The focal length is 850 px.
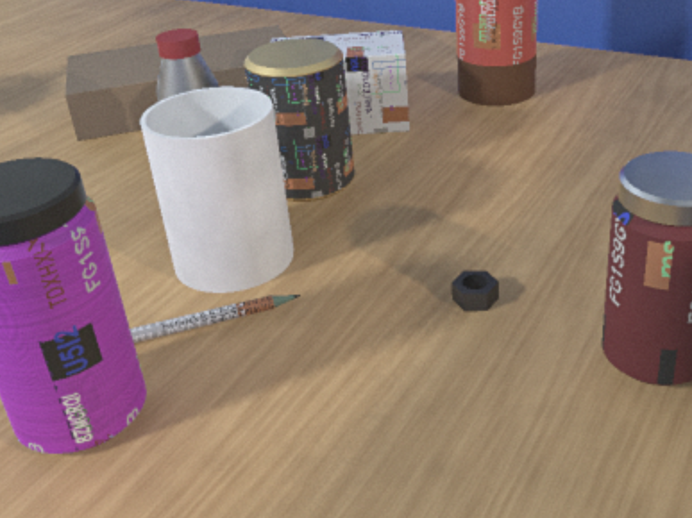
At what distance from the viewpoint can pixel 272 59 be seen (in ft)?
2.050

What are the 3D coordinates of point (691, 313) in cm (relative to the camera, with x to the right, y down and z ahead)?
(17.6, 2.8, 42.3)

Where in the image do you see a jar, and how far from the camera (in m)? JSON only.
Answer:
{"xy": [43, 302], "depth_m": 0.409}

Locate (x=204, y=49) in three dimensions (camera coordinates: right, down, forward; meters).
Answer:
(-0.140, -0.210, 0.852)

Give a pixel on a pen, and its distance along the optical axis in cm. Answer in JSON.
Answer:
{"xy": [208, 317], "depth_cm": 54.0}

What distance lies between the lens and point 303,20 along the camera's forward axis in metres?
1.059

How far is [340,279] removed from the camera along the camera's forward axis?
0.574 meters

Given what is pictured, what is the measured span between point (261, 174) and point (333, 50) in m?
0.141

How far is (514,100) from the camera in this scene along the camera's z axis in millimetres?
788

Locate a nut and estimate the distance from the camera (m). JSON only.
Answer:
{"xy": [474, 290], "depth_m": 0.525}

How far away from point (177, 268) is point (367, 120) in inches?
9.85

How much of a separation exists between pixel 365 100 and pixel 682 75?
1.075 ft

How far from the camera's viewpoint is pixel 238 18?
1.085m

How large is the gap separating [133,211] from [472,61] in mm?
332

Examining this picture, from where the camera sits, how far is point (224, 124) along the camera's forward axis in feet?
1.947

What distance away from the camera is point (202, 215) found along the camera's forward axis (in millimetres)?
542

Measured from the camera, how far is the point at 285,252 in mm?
586
